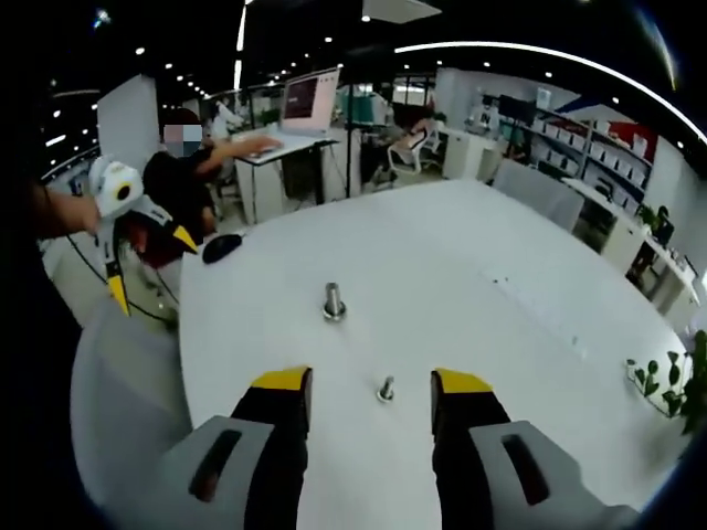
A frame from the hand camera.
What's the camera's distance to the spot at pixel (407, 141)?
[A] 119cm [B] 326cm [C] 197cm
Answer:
[C]
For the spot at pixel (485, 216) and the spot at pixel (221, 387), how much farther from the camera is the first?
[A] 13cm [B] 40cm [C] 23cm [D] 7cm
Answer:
[B]
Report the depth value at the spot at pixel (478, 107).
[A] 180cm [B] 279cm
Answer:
[B]
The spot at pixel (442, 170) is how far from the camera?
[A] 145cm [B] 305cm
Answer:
[B]
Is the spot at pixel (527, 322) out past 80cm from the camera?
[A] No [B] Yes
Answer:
[A]
